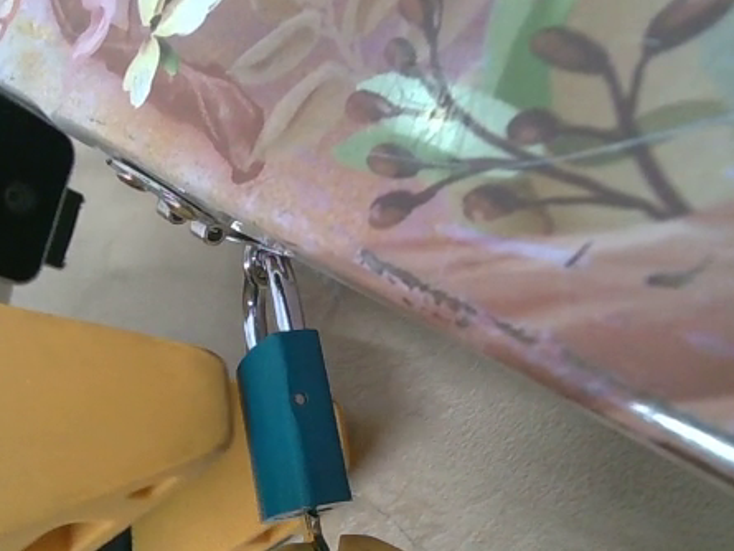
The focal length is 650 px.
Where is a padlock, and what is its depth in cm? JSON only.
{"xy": [287, 405], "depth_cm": 9.2}
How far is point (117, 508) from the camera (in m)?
0.09
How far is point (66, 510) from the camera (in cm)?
8.2
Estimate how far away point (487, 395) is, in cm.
13.3
